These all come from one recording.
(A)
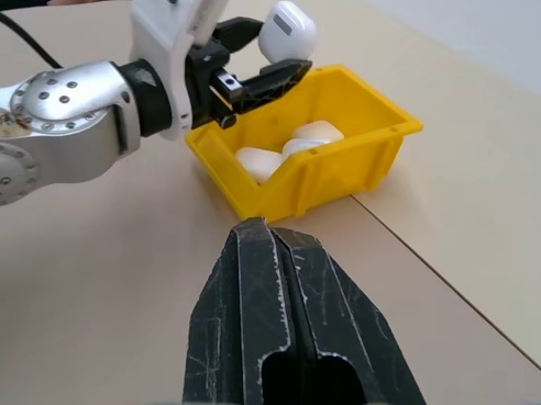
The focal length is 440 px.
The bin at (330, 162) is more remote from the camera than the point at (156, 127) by 7.0 centimeters.
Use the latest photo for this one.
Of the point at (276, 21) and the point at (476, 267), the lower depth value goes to the point at (276, 21).
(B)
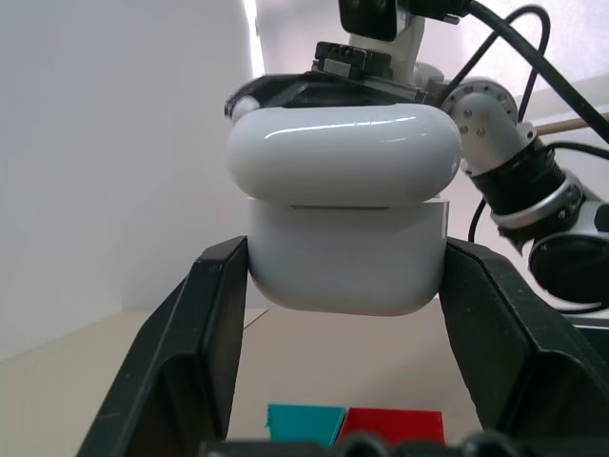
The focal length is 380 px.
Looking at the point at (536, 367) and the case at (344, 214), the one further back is the case at (344, 214).
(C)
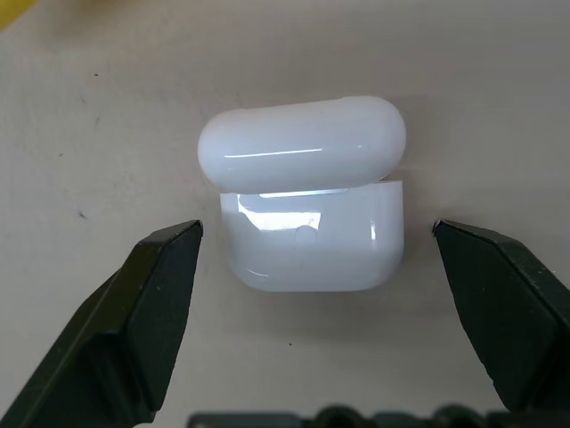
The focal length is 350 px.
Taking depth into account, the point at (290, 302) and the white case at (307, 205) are 3.4 centimeters apart.
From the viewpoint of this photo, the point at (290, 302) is 10.9 centimeters away.
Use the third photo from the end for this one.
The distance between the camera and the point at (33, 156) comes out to 23.0 centimeters.
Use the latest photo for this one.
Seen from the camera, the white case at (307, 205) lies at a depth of 9.1 centimeters.
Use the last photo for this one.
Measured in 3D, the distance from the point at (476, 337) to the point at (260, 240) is 5.7 centimeters.
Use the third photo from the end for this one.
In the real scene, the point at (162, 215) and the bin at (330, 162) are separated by 14.2 centimeters, point to point.
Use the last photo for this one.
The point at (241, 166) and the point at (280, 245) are 2.4 centimeters apart.
